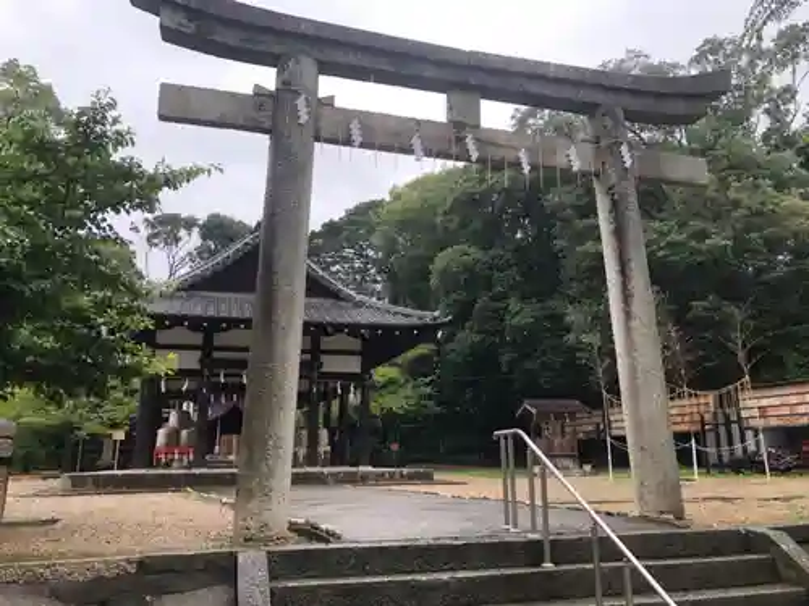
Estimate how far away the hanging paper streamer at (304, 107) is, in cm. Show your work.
Edges: (301, 93), (305, 124)
True span ≈ 28.0 cm
Apparent span = √((305 − 301)² + (124 − 93)²) = 31 px
Focal length ≈ 670 px
Depth = focal length × true span ÷ apparent span = 670 × 28.0 ÷ 31 = 605.2 cm
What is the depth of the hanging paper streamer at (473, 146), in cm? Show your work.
Edges: (468, 133), (476, 162)
True span ≈ 30.3 cm
Apparent span = √((476 − 468)² + (162 − 133)²) = 30 px
Depth = focal length × true span ÷ apparent span = 670 × 30.3 ÷ 30 = 676.7 cm
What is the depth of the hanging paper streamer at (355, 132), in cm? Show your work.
Edges: (354, 118), (357, 148)
True span ≈ 28.3 cm
Apparent span = √((357 − 354)² + (148 − 118)²) = 30 px
Depth = focal length × true span ÷ apparent span = 670 × 28.3 ÷ 30 = 632.0 cm
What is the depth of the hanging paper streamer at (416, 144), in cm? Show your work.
Edges: (414, 133), (421, 160)
True span ≈ 27.7 cm
Apparent span = √((421 − 414)² + (160 − 133)²) = 28 px
Depth = focal length × true span ÷ apparent span = 670 × 27.7 ÷ 28 = 662.8 cm
